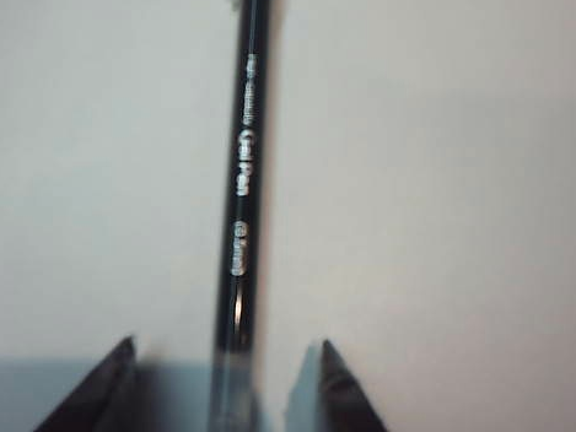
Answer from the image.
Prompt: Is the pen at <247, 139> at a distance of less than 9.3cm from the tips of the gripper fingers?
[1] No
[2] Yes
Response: [2]

